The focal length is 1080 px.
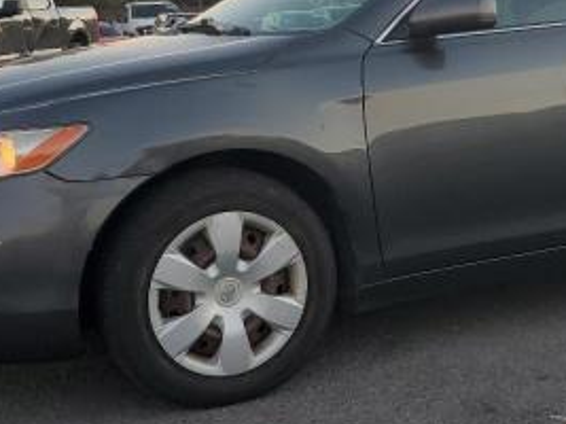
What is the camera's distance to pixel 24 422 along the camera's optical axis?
11.4 ft

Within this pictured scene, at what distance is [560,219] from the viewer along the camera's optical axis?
3855 millimetres

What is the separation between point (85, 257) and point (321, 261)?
0.75 metres

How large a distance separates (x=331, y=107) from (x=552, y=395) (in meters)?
1.16

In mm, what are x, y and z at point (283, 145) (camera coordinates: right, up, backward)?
(2, 211, -3421)

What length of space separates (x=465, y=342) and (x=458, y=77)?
99cm

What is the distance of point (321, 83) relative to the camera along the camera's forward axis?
3495mm

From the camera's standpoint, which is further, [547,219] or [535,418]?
[547,219]

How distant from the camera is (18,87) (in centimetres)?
343

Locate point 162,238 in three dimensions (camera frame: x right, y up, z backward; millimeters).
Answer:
(-359, -79, -3303)

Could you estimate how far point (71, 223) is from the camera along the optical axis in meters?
3.23

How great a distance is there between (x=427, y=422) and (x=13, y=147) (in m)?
1.47

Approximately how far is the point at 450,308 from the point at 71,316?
167 centimetres

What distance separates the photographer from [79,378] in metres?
3.81

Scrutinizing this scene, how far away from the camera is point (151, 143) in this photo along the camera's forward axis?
10.8 ft

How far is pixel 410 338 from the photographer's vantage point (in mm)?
4038

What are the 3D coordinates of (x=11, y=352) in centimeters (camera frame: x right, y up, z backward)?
(-80, -42, -333)

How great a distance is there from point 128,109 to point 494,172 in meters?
1.28

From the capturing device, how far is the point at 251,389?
3.47m

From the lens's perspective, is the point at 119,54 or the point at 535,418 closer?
the point at 535,418
